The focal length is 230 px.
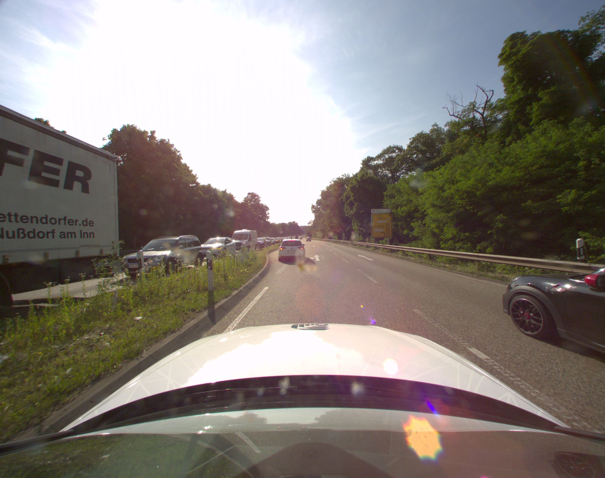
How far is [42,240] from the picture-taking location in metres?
4.78

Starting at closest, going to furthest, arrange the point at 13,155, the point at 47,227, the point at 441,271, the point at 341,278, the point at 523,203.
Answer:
the point at 13,155 → the point at 47,227 → the point at 341,278 → the point at 441,271 → the point at 523,203

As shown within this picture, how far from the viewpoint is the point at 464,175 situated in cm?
1394

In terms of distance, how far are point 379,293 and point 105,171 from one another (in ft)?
27.3

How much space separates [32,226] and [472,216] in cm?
1786

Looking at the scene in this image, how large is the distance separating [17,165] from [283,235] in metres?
38.8

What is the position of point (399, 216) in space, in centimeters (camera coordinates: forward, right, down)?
(2762, 1137, -258)

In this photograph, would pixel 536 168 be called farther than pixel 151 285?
Yes

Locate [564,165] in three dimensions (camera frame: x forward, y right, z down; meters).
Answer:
(11.75, 13.40, -3.71)

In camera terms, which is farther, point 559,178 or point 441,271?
point 559,178

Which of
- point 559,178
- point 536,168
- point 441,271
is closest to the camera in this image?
point 441,271

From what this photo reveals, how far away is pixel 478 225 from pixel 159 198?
31.1 meters

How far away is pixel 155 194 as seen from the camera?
25.9 metres

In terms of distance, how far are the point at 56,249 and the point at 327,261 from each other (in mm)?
11356

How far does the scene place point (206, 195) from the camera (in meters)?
46.7

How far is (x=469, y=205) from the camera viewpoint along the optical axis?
535 inches

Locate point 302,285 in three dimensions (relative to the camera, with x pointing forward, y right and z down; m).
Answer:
(7.19, -0.13, 1.50)

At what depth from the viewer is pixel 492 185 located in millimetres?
13161

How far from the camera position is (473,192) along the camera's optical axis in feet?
44.7

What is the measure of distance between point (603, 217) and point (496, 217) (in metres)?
3.58

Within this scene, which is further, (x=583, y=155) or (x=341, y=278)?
(x=583, y=155)

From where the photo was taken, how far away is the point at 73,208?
545 cm

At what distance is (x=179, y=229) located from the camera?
4099 centimetres
